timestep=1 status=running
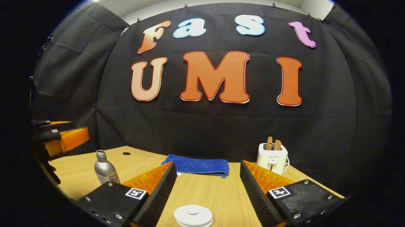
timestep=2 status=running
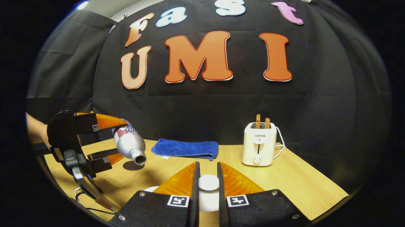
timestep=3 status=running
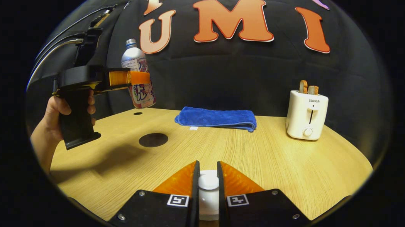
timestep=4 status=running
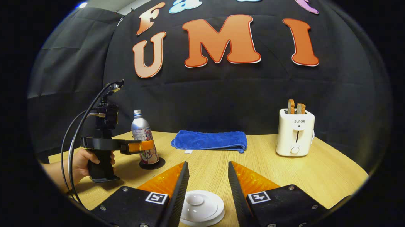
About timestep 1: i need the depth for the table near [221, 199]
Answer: 32.5 centimeters
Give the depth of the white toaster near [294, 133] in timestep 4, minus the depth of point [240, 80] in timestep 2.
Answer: -25.8 centimeters
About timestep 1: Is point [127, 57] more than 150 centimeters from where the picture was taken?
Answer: No
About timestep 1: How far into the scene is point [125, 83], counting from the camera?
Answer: 74.8 centimeters
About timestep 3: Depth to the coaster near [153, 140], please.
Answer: 37.5 centimeters
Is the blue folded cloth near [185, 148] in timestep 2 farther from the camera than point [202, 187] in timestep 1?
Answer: Yes
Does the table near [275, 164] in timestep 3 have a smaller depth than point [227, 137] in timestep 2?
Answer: Yes
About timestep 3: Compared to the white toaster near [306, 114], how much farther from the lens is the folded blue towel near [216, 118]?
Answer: 25.4 centimeters
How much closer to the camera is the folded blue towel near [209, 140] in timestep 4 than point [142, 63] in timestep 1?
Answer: 15.6 centimeters
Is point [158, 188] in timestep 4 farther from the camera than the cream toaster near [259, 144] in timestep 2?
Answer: No
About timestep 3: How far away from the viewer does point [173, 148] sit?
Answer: 33.3 centimeters
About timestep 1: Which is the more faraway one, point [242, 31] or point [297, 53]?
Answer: Point [242, 31]
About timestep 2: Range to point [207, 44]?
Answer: 55.2 centimeters
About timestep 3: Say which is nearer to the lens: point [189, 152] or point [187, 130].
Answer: Point [189, 152]
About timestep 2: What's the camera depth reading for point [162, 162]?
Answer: 49.2 centimeters
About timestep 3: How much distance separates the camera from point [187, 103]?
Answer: 67.5 centimeters
